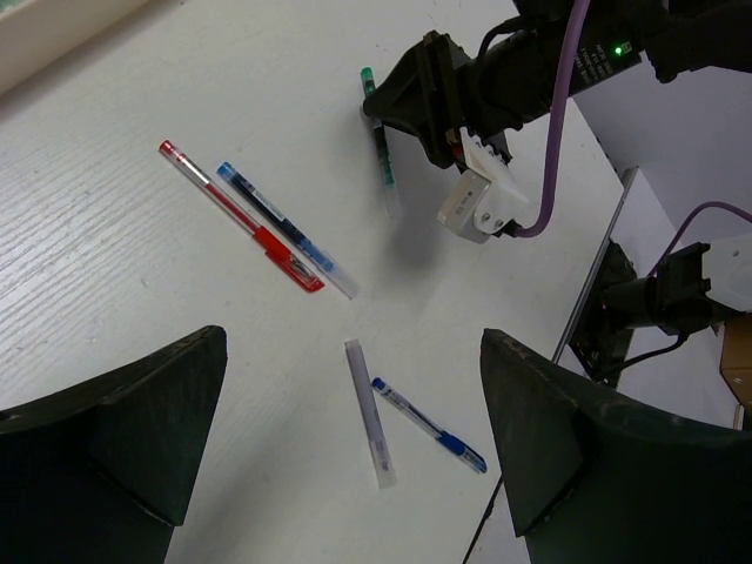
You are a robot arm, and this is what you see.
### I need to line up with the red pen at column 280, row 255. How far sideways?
2.4 inches left or so.

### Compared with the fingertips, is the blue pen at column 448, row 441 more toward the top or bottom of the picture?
The blue pen at column 448, row 441 is closer to the bottom edge than the fingertips.

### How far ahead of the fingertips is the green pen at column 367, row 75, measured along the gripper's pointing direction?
Close to 13.3 inches.

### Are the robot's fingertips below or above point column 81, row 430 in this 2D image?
The robot's fingertips appear above point column 81, row 430 in the 2D image.

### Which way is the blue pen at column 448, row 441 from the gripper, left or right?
Right for the blue pen at column 448, row 441.

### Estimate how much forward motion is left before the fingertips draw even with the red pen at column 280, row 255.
About 6.0 inches.

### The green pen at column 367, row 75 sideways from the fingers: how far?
It comes to 0.1 inches right.

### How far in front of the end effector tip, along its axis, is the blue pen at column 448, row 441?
About 2.8 inches.

